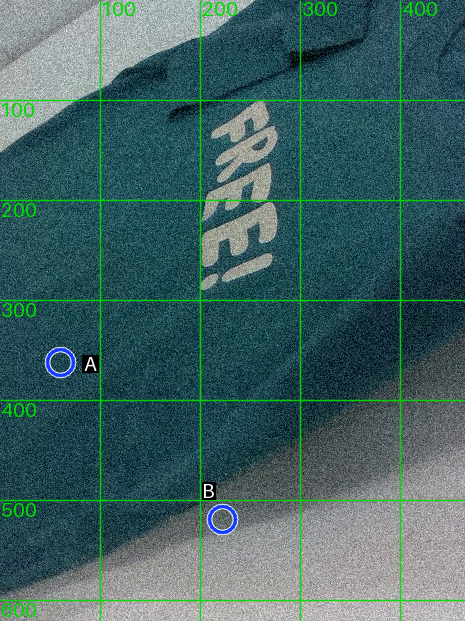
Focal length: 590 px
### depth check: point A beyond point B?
yes

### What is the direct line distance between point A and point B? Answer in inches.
7.0 in

